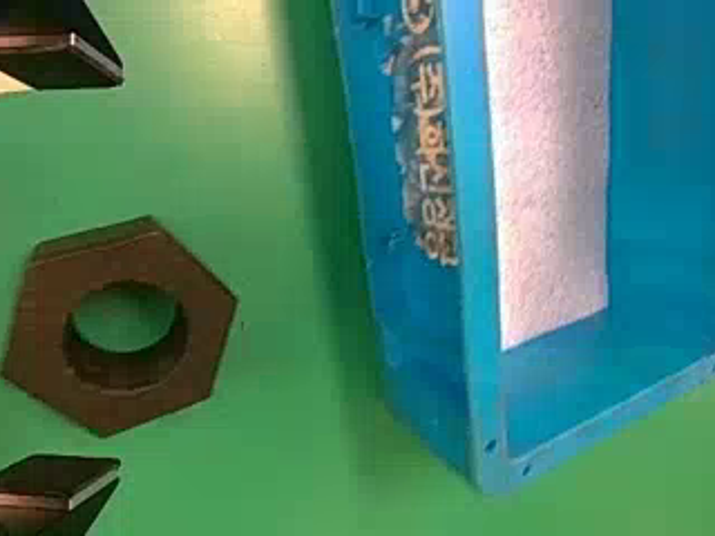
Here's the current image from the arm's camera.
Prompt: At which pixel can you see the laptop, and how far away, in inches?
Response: I don't see any laptop in this image.

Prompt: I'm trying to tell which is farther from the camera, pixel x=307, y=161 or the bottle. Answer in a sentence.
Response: I can't see the bottle here.

Prompt: black hexagonal nut visible? Answer yes or no.
Response: yes

